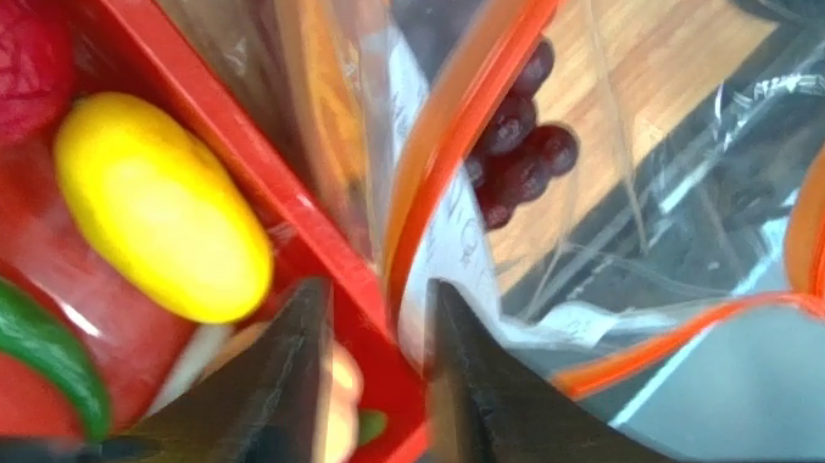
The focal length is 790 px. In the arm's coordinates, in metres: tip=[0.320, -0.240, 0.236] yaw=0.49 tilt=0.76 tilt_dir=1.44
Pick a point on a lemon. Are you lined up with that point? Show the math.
Lemon: pixel (157, 207)
Where the gripper would land if lowered vertically: (167, 142)
Offset right in the picture: about -0.004 m
Offset up in the picture: about -0.025 m
Picture right, in the arm's axes = (cos(yaw), sin(yaw)) = (cos(0.49), sin(0.49)) = (0.882, 0.471)
Picture up, in the arm's axes = (-sin(yaw), cos(yaw)) = (-0.471, 0.882)
Move = offset right * picture right + offset up * picture up = -0.004 * (0.882, 0.471) + (-0.025) * (-0.471, 0.882) = (0.008, -0.024) m
Target = tip + move = (0.320, -0.240) + (0.008, -0.024) = (0.328, -0.264) m
Distance to move = sqrt(0.008^2 + (-0.024)^2) = 0.025 m
Lined up (within 0.02 m)? 0.025 >= 0.02, so no
